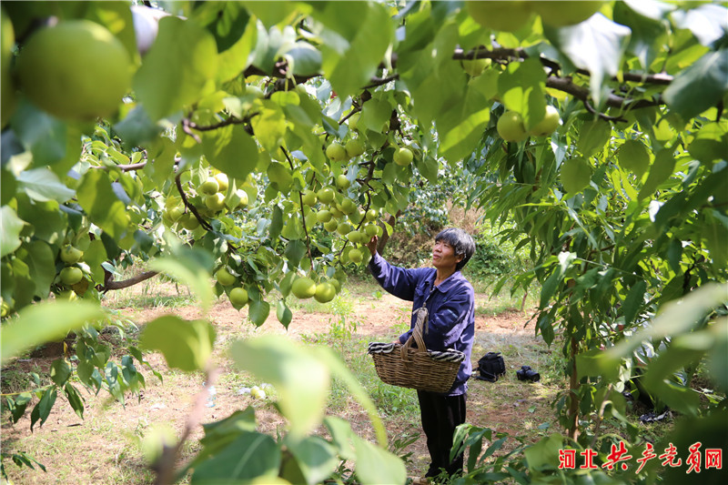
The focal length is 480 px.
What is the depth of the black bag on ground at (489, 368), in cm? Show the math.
Edge pixels: (490, 351), (490, 382)
True size ≈ 25.6 cm
Size in the image = 382 − 351 = 31 px
Depth = focal length × true size ÷ size in the image = 480 × 25.6 ÷ 31 = 396.4 cm
